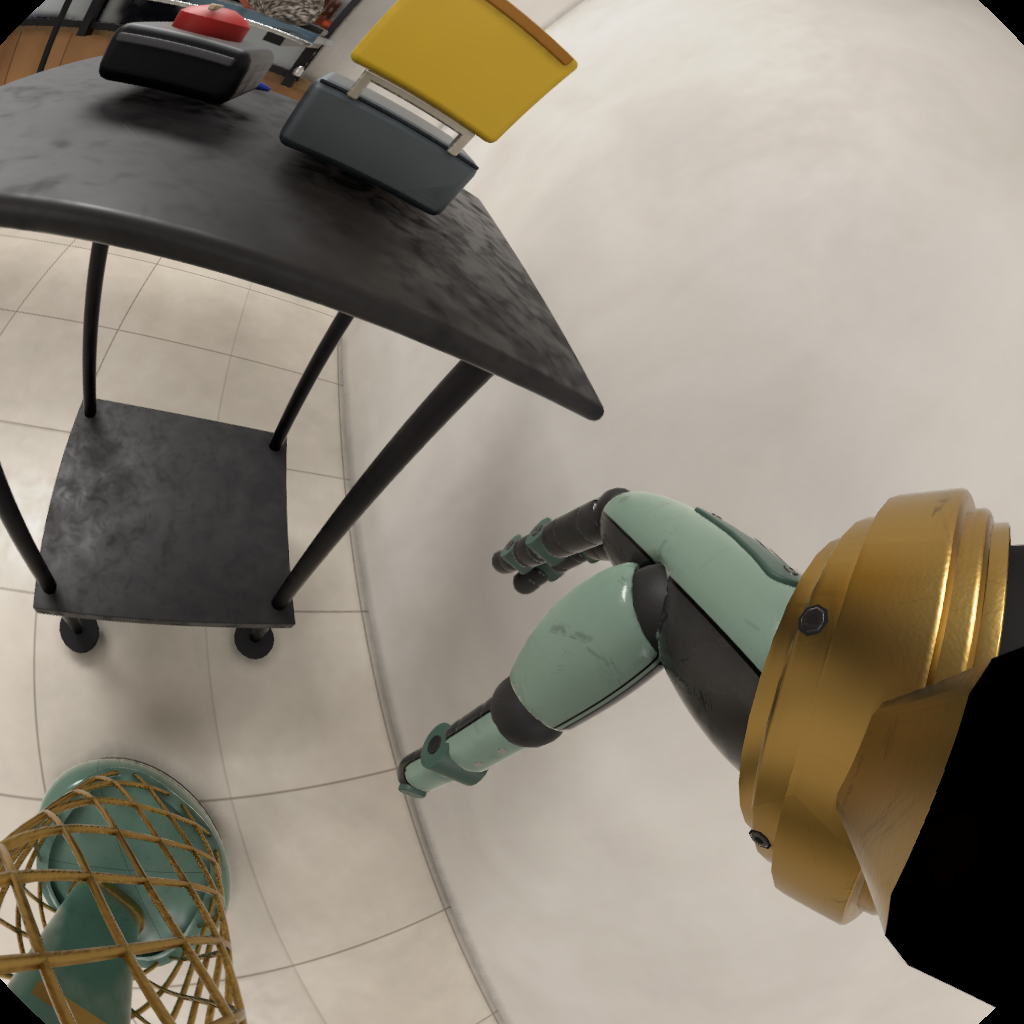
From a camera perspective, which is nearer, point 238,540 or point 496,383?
point 238,540

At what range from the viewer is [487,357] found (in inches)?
9.68

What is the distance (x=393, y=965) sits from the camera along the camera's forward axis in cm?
56.2

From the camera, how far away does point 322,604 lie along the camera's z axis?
1040mm

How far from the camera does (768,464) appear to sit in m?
0.464

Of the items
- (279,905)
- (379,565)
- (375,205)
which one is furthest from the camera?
(379,565)

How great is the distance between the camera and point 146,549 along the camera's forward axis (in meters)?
0.523

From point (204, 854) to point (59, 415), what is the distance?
3.743ft

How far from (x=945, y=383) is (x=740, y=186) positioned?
465mm

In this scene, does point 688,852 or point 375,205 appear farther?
point 688,852

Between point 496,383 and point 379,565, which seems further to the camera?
point 379,565

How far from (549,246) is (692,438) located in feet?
1.852

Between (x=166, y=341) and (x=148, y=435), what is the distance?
28.32 inches

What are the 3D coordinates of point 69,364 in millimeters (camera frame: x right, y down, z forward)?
(-1322, -441, 681)

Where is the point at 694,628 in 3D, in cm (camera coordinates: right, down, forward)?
(2.9, 1.9, 6.1)

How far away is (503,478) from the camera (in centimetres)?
80.0

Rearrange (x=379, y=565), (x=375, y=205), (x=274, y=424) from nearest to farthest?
1. (x=375, y=205)
2. (x=379, y=565)
3. (x=274, y=424)

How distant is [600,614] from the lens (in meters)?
0.075

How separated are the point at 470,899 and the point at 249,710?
715 millimetres

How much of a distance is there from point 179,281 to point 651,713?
2.002m

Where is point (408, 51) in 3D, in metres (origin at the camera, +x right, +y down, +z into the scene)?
(-0.061, -0.270, 0.130)

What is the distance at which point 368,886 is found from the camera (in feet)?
2.238

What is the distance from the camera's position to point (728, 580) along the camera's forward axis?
6.2 centimetres
